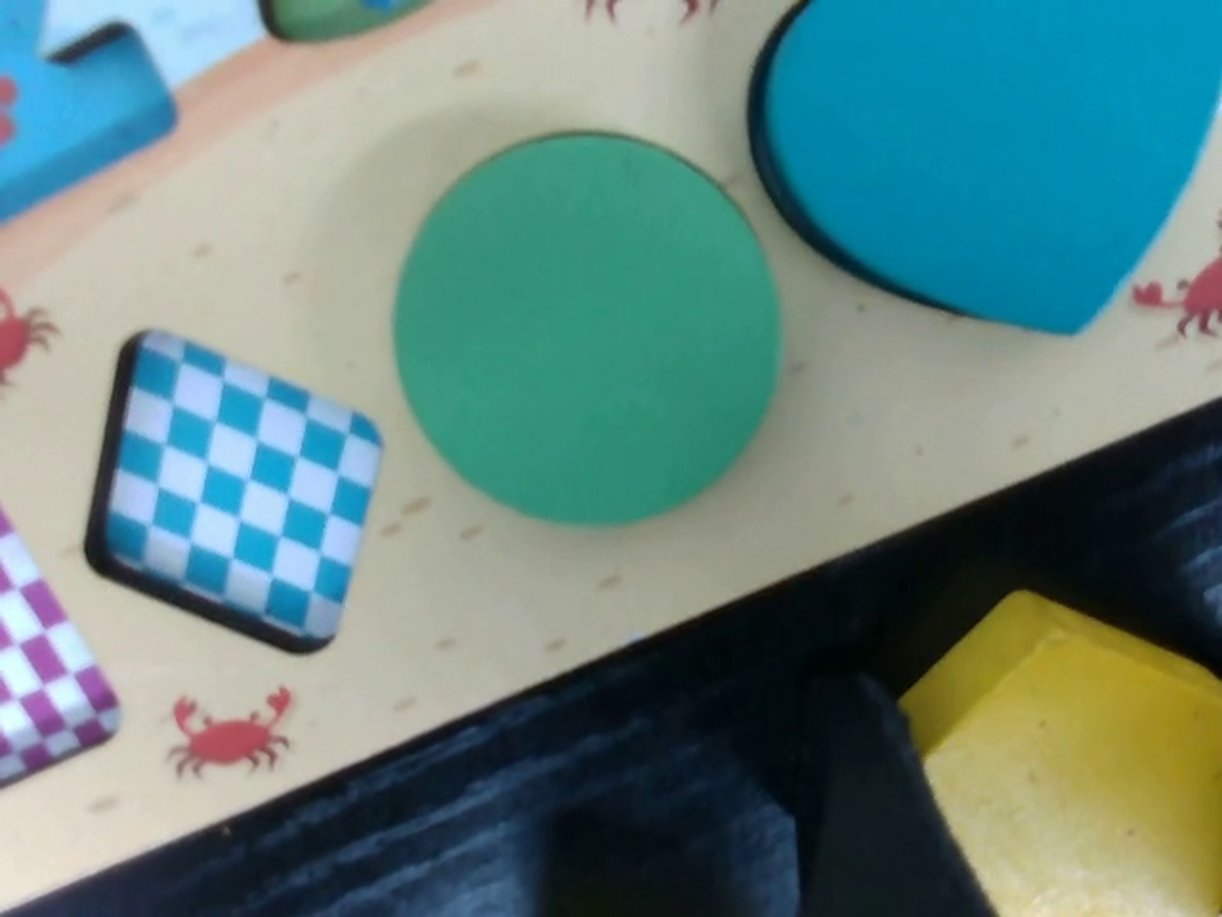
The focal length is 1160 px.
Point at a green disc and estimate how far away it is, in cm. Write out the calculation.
Pixel: (587, 325)
Edges: (587, 134), (587, 522)
Size in the image = 522 - 134 = 388 px
Real size ≈ 3.3 cm
Distance from the camera = focal length * real size / size in the image = 1160 * 3.3 / 388 = 9.9 cm
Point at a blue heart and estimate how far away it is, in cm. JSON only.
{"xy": [993, 134], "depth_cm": 9.5}
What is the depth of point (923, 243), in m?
0.097
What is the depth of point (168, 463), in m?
0.112
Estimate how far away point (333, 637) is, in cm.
11.5
